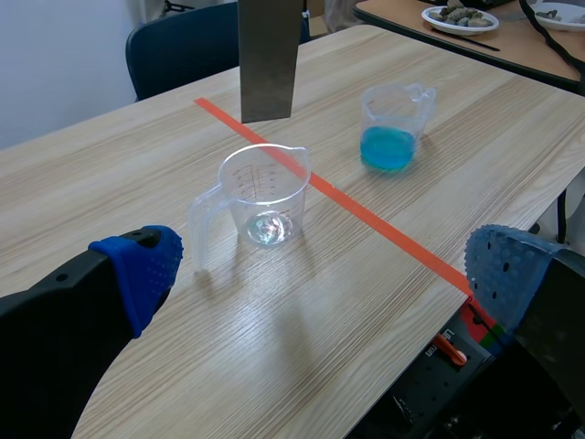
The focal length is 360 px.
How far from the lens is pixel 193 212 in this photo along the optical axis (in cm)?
34.9

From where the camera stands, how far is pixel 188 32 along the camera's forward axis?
713 millimetres

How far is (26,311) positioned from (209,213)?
11.64 inches

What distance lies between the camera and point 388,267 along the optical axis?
1.287ft

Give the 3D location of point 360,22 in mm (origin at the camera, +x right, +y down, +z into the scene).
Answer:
(190, -595, 1036)

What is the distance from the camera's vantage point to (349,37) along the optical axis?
838 millimetres

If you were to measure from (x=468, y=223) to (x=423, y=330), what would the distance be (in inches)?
6.48

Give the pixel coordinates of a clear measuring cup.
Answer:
[266,192]

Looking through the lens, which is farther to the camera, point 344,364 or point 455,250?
point 455,250

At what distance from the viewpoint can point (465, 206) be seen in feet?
1.498

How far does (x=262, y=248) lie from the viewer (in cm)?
40.9

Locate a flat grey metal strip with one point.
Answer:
(267, 55)

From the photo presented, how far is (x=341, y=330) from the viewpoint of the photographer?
34.4cm

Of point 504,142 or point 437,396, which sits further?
point 504,142

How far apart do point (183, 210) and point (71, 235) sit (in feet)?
0.429

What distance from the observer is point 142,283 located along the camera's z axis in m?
0.093

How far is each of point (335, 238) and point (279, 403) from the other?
7.53 inches

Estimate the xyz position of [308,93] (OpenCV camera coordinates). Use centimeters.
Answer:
(2.4, -24.3, 65.4)

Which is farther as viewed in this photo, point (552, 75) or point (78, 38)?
point (78, 38)

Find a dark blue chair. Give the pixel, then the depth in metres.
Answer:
(184, 47), 0.712 metres
